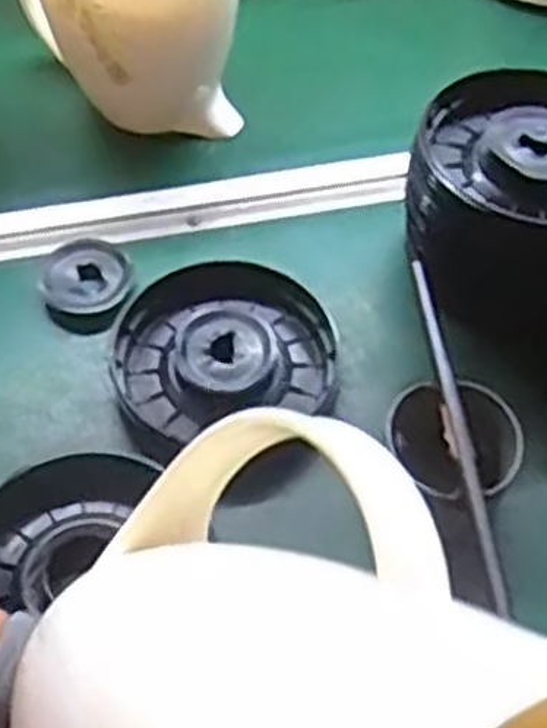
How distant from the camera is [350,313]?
2.154ft

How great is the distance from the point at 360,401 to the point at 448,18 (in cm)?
39.1

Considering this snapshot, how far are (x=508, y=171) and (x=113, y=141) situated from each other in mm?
303

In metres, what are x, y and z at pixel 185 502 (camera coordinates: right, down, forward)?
(-0.032, 0.050, 0.363)

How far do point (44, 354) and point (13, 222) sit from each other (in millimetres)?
104

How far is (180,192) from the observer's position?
695 mm

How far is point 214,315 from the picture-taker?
0.623 metres

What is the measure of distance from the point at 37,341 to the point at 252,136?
231mm

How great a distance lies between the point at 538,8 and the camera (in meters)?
0.833

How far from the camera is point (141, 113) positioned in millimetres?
702

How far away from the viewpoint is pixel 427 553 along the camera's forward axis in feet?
0.956

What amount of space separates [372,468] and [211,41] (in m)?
0.452

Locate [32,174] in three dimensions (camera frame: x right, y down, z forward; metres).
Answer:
(-0.189, -0.149, 0.769)

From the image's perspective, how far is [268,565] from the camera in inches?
12.59

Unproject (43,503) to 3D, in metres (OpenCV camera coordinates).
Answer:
(-0.130, 0.078, 0.563)

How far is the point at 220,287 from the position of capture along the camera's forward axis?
64.1 centimetres

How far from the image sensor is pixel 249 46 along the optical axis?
783 mm
